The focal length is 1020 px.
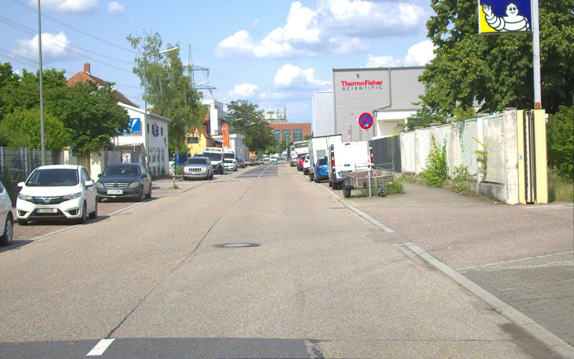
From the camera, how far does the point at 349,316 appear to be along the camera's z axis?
9854 millimetres

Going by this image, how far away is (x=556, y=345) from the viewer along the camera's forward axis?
8308mm

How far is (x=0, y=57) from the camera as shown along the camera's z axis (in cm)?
5497

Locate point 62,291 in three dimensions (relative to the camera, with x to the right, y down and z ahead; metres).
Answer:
(-2.66, 1.37, 12.25)

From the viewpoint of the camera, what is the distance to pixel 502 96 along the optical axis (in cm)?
5250

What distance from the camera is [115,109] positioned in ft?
170

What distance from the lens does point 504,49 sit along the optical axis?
5191 cm

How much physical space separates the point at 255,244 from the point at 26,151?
68.8 feet

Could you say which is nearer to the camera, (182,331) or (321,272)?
(182,331)

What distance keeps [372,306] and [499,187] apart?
63.5 ft

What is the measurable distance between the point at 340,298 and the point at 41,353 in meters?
3.85

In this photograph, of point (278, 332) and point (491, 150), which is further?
point (491, 150)

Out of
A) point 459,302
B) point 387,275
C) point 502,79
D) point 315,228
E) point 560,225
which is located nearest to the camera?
point 459,302

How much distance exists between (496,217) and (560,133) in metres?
9.30

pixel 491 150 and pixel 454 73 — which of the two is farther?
pixel 454 73

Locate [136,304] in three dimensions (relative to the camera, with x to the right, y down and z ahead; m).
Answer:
(-1.56, 1.34, 10.76)

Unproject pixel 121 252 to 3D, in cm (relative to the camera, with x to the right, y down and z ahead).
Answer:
(-273, 127, 1711)

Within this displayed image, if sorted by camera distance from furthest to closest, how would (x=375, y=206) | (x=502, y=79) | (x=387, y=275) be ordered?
(x=502, y=79), (x=375, y=206), (x=387, y=275)

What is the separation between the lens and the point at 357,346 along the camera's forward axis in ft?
27.6

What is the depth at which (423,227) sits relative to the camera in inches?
811

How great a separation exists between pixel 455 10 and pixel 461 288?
44.7 meters

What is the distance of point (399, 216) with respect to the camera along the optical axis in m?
24.3

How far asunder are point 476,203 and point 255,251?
12.4m
